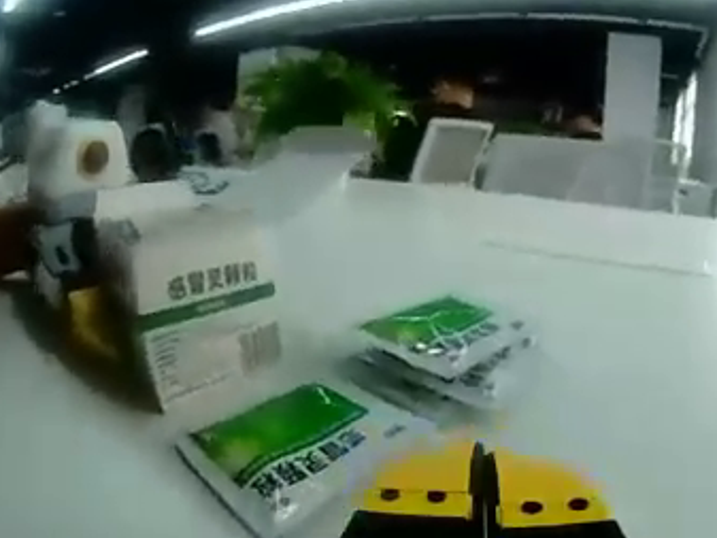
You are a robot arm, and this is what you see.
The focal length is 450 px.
nearest pick (the surface at (143, 173), the surface at (541, 245)) = the surface at (541, 245)
distance from camera to the surface at (590, 164) = 41.6 inches
real distance the surface at (149, 132) to the surface at (132, 249) = 20.7 inches
the surface at (632, 107) camera range = 152.6 inches
camera depth of the surface at (132, 249) = 6.5 inches
